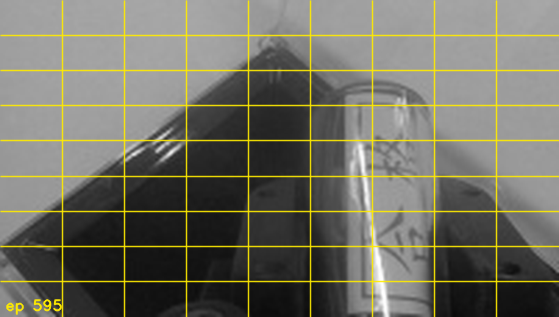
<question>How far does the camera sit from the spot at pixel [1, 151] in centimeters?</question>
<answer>16.4 centimetres.</answer>
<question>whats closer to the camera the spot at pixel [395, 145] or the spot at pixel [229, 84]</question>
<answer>The spot at pixel [395, 145].</answer>
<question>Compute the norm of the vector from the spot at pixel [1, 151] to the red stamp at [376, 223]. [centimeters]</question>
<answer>11.8 centimetres.</answer>
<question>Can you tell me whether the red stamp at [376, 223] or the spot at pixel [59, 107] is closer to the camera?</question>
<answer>The red stamp at [376, 223].</answer>
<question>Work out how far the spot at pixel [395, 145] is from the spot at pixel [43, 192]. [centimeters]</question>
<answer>10.3 centimetres.</answer>
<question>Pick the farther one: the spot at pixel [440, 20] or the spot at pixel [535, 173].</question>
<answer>The spot at pixel [440, 20].</answer>
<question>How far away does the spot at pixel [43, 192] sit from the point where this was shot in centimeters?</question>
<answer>15.7 centimetres.</answer>
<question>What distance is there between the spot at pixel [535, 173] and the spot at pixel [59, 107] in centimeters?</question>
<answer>13.0 centimetres.</answer>
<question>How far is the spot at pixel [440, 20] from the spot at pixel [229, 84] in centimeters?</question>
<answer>7.3 centimetres.</answer>
